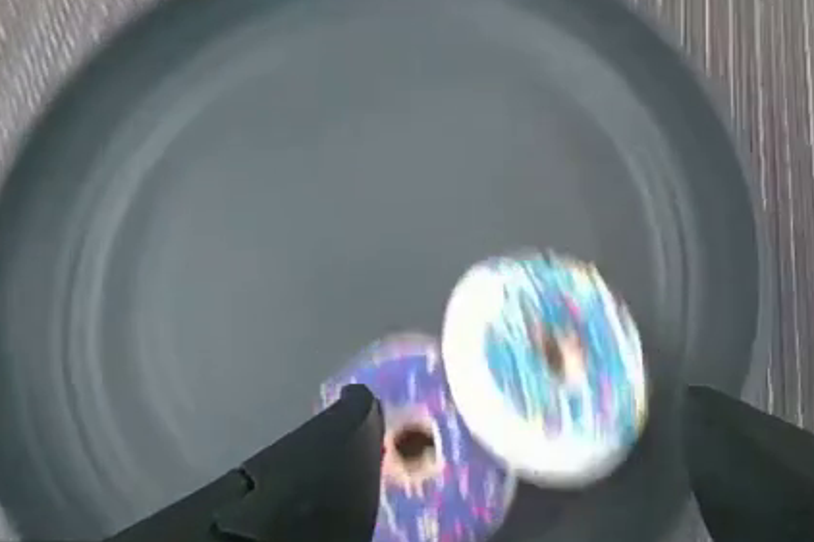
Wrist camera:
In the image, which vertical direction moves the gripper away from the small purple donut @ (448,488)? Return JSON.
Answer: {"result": "up"}
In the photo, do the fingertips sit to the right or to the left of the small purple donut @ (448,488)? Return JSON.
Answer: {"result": "right"}
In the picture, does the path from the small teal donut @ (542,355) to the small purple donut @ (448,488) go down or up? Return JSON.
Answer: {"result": "down"}
